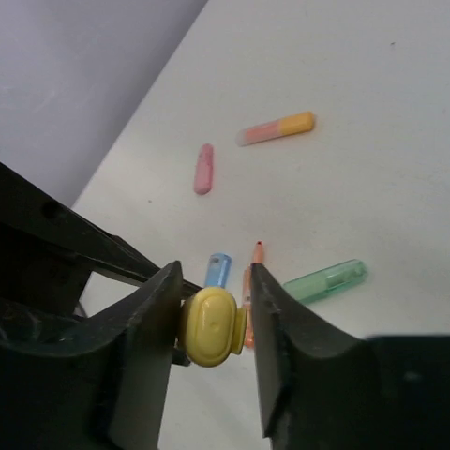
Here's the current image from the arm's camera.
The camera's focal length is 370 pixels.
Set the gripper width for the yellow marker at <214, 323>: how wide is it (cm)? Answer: roughly 2.1 cm
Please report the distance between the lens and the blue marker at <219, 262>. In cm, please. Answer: Somewhere near 43.9 cm.
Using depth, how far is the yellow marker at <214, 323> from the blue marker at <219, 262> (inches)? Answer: Close to 12.7 in.
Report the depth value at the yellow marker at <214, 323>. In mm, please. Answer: I'd estimate 117 mm.
